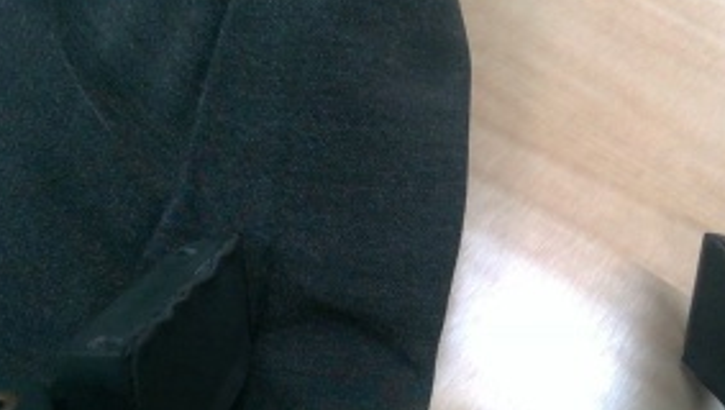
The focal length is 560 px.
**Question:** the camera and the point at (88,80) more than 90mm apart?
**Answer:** Yes

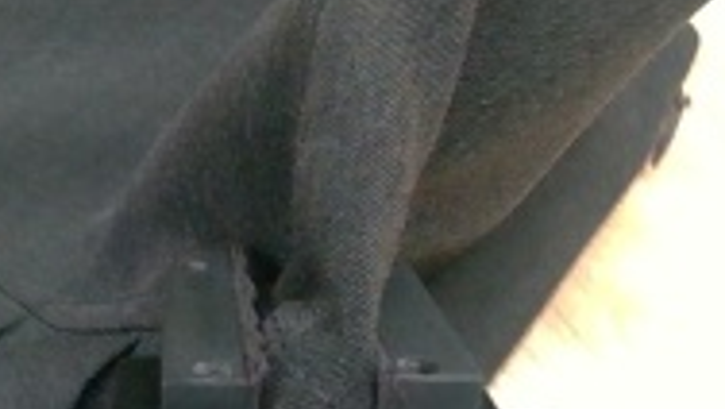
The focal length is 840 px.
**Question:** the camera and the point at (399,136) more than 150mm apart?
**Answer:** No

